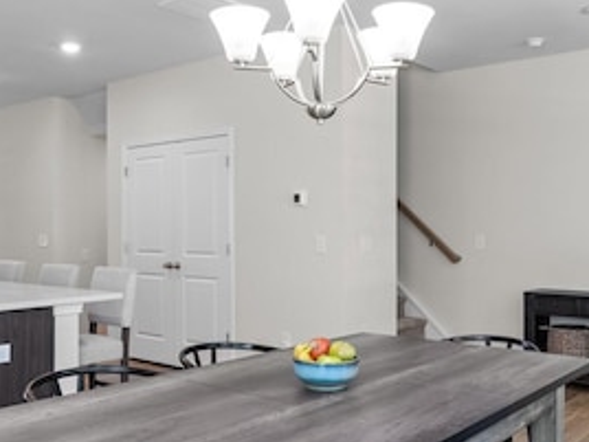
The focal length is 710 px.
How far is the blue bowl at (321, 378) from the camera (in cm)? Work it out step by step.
Opposite edges: (292, 370), (358, 370)
Physical span ≈ 19.0 cm
Apparent span = 358 − 292 = 66 px
Distance = focal length × physical span ÷ apparent span = 710 × 19.0 ÷ 66 = 204.4 cm
